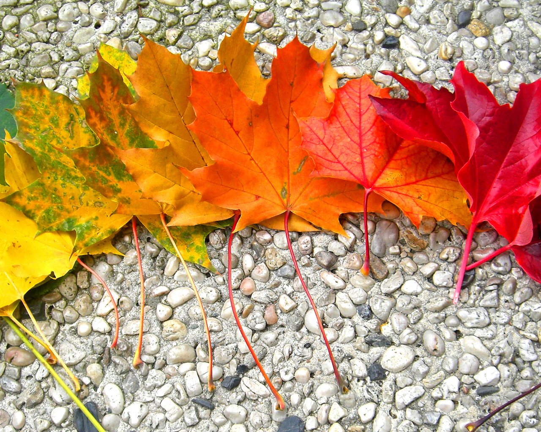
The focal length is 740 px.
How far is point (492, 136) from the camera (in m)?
0.355
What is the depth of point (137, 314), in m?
0.384
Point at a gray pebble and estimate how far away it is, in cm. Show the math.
Pixel: (384, 237)
Edges: (375, 255), (391, 221)
Size in the image = √((391 − 375)² + (255 − 221)²) = 38 px
Physical size ≈ 1.9 cm
Depth = focal length × physical size ÷ size in the image = 740 × 1.9 ÷ 38 = 37.0 cm
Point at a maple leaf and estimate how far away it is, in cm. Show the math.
Pixel: (269, 156)
Edges: (280, 51), (282, 408)
Size in the image = √((282 − 280)² + (408 − 51)²) = 357 px
Physical size ≈ 17.5 cm
Depth = focal length × physical size ÷ size in the image = 740 × 17.5 ÷ 357 = 36.3 cm
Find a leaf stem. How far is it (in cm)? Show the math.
Pixel: (233, 310)
Edges: (235, 211), (276, 408)
Size in the image = √((276 − 235)² + (408 − 211)²) = 201 px
Physical size ≈ 9.7 cm
Depth = focal length × physical size ÷ size in the image = 740 × 9.7 ÷ 201 = 35.7 cm
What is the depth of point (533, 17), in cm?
40.9
